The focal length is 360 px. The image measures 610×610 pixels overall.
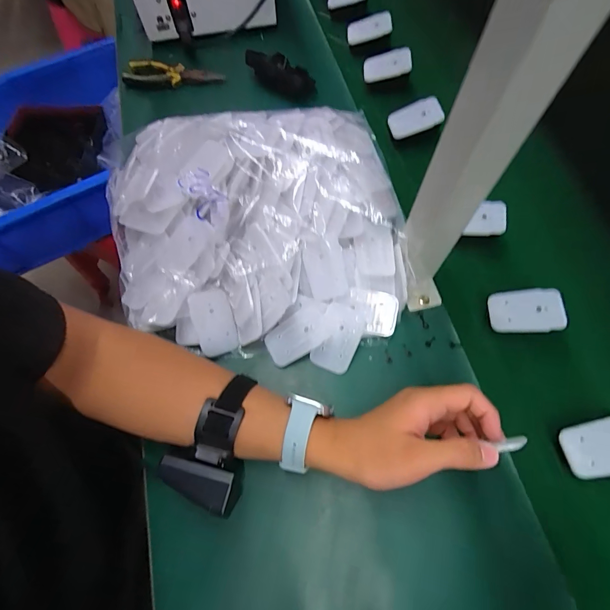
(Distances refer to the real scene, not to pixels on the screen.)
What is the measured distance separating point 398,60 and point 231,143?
0.306 meters

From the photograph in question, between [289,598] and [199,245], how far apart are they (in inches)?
13.65

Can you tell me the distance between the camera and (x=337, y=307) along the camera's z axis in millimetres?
383

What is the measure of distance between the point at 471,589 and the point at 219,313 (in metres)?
0.359

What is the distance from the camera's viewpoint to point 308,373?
1.278 feet

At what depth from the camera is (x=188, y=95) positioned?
1.829ft

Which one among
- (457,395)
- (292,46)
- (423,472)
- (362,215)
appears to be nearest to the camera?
(423,472)

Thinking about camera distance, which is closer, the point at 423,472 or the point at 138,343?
the point at 423,472

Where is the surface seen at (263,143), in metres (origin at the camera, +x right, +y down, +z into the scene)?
(-0.044, -0.173, 0.388)

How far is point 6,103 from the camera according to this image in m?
0.852

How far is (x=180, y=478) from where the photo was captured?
301mm

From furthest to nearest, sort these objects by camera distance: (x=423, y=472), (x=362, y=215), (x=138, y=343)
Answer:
(x=362, y=215), (x=138, y=343), (x=423, y=472)

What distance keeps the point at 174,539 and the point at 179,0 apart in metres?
0.722

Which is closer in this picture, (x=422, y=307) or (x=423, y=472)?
(x=423, y=472)

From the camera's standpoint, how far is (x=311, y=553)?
334 millimetres

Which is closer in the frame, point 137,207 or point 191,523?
point 191,523

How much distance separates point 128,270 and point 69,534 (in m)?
0.253

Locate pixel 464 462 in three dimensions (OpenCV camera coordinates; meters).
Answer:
(0.116, 0.114, 0.263)

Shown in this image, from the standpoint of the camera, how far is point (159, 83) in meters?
0.563

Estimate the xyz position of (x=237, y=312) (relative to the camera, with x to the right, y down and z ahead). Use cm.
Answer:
(-7.2, 0.8, 38.8)

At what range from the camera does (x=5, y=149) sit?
0.748 m

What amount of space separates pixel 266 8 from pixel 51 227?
54.7 cm

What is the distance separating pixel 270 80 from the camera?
0.544m
